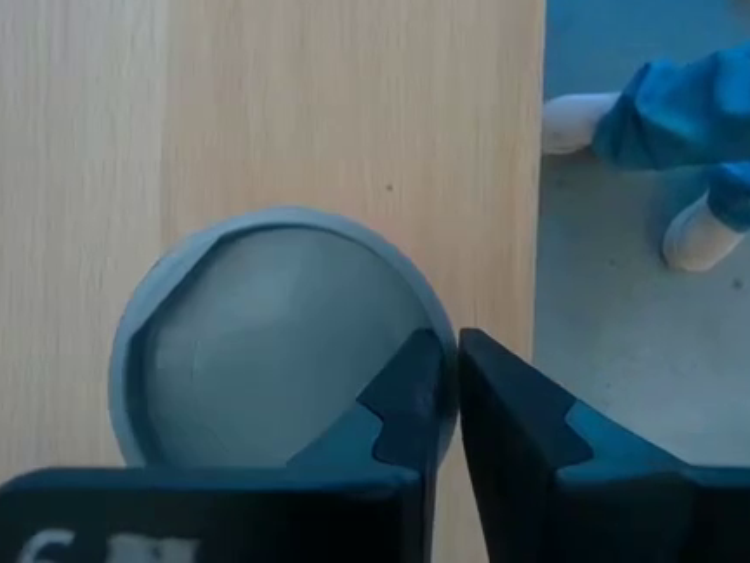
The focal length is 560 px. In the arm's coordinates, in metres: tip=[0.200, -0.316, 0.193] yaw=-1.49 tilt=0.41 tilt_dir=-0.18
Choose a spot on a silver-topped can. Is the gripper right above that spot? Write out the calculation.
Silver-topped can: pixel (393, 313)
Going straight down, the gripper lands at: (403, 329)
Gap right in the picture ≈ -0.008 m
Gap up in the picture ≈ 0.008 m
Picture right, in the arm's axes = (cos(yaw), sin(yaw)) = (cos(-1.49), sin(-1.49)) = (0.081, -0.997)
Picture up, in the arm's axes = (-sin(yaw), cos(yaw)) = (0.997, 0.081)
Move = gap right · picture right + gap up · picture up = -0.008 · (0.081, -0.997) + 0.008 · (0.997, 0.081) = (0.007, 0.009) m
New position = tip + move = (0.200, -0.316) + (0.007, 0.009) = (0.207, -0.307) m
Length of the move = √(0.007² + 0.009²) = 0.011 m
Lined up (within 0.02 m)? 0.011 < 0.02, so yes
